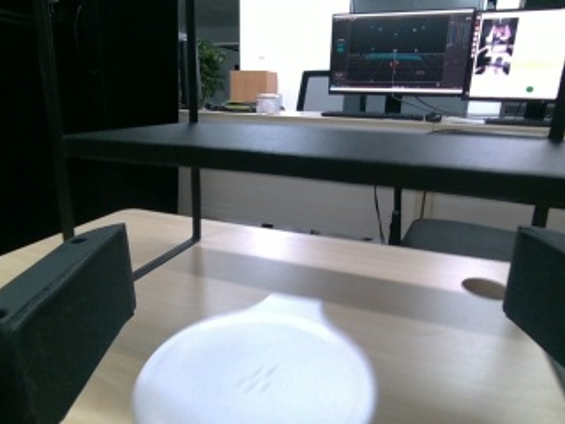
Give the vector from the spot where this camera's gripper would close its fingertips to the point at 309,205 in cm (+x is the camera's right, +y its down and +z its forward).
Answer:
(10.7, -3.3, 152.8)

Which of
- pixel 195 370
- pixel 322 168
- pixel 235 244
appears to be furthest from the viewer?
pixel 235 244

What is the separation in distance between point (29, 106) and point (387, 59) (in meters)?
1.426

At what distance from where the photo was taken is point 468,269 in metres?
0.464

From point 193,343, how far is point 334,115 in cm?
146.5

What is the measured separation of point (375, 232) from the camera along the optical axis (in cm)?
158.6

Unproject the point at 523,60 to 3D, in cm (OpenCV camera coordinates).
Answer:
(94.2, -59.0, 148.9)

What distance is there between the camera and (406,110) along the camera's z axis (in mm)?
1829

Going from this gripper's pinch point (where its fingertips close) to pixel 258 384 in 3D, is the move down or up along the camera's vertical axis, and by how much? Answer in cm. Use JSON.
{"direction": "down", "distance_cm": 11.1}

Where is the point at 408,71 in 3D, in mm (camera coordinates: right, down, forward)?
(553, -616, 1678)

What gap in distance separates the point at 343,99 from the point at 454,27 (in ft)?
2.515

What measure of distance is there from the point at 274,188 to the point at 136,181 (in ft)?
1.844

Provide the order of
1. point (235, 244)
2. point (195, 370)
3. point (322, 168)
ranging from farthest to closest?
point (235, 244), point (195, 370), point (322, 168)

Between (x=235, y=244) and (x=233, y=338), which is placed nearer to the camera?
(x=233, y=338)

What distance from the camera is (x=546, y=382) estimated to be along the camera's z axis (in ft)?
0.897

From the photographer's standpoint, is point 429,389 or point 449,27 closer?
point 429,389

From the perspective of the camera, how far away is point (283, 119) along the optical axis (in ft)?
5.260

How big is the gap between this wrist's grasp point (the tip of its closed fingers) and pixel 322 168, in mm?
124

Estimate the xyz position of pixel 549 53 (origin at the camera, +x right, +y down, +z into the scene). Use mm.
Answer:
(1016, -601, 1446)

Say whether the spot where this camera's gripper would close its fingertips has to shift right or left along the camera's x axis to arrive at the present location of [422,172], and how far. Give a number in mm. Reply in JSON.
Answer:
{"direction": "right", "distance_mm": 68}

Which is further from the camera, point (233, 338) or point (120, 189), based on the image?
point (120, 189)

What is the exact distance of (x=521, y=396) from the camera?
259 mm

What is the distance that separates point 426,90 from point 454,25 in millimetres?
272

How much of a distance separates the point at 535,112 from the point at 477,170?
5.586 ft

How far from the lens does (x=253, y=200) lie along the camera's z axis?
5.641 ft

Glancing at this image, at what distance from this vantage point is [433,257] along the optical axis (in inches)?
19.56

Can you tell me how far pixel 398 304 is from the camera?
14.74 inches
